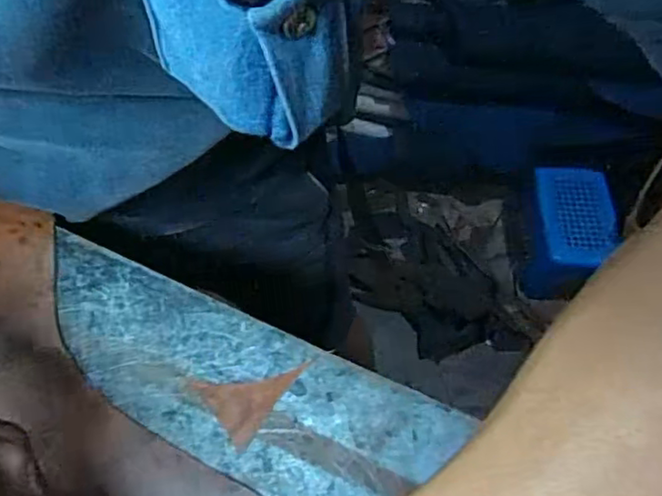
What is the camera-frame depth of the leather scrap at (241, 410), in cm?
36.1
